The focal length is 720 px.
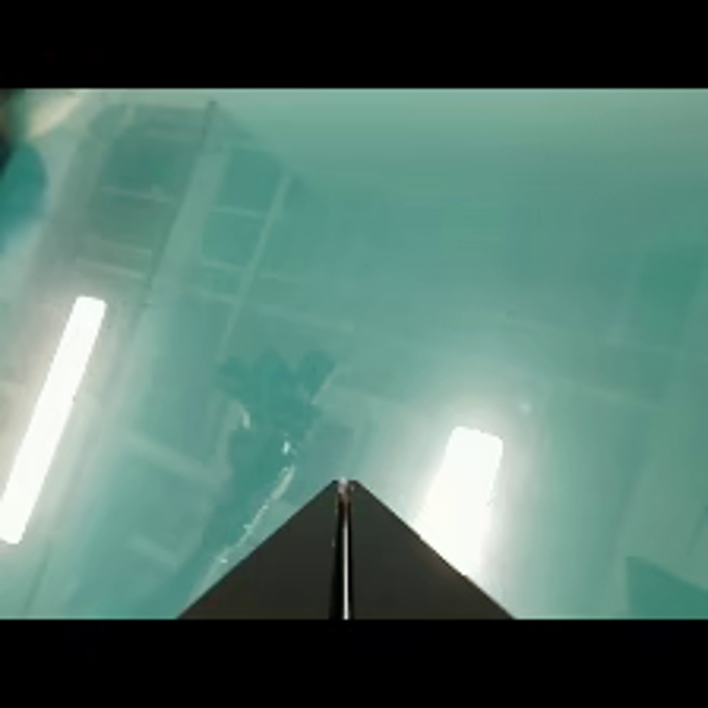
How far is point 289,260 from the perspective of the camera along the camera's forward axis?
0.477 meters

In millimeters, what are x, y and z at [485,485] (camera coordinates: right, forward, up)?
(94, 383, -49)

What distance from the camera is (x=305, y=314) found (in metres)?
0.462

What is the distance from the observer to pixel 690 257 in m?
0.357

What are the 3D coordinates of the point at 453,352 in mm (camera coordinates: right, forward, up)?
(82, 407, 23)

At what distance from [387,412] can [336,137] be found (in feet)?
0.630

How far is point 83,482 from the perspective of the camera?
52.1 centimetres

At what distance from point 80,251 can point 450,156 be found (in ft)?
1.004

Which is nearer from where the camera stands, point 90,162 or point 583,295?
point 583,295

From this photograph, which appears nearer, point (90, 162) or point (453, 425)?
point (453, 425)

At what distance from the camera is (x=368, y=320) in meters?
0.439

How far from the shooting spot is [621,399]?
0.359 metres

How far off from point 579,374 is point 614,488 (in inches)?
2.36

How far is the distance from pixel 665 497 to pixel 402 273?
7.43 inches

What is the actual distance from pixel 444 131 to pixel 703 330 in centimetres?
19.1

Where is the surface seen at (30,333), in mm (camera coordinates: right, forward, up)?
(-225, 588, 49)

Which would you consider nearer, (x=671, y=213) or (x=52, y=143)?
(x=671, y=213)

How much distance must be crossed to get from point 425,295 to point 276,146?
16.5 cm

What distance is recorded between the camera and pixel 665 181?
0.371 metres

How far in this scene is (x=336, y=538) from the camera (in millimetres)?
138

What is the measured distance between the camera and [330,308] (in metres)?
0.454
